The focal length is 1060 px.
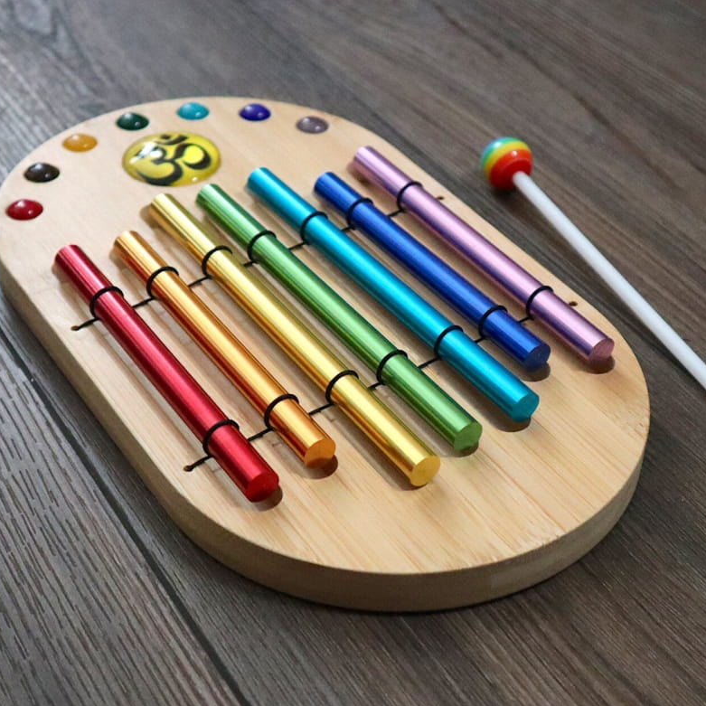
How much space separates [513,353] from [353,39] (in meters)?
0.43

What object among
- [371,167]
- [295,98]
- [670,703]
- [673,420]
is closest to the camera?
[670,703]

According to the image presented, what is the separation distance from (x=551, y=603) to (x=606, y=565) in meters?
0.04

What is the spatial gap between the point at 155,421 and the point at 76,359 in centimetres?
7

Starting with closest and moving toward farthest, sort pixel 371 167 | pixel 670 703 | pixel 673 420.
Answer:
pixel 670 703
pixel 673 420
pixel 371 167

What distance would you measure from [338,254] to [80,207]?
168 millimetres

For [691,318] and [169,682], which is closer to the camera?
[169,682]

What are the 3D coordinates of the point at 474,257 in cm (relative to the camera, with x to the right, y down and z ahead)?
(7, -6, 63)

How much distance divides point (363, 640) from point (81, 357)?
0.71 ft

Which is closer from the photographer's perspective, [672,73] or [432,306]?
[432,306]

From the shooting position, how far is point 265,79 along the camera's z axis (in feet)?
2.78

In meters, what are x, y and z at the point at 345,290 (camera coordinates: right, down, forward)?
(0.00, -0.04, 0.63)

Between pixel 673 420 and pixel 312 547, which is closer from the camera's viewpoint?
pixel 312 547

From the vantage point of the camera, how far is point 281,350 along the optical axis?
1.91 ft

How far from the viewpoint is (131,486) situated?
0.55 m

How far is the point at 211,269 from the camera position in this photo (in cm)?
62

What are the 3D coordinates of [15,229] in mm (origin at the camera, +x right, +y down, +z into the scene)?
(-203, -75, 645)

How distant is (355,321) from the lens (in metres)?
0.58

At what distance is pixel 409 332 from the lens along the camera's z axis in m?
0.60

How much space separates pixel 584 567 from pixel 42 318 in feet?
1.06

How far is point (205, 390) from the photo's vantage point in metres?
0.56

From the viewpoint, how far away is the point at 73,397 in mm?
588

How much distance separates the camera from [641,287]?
0.67 meters
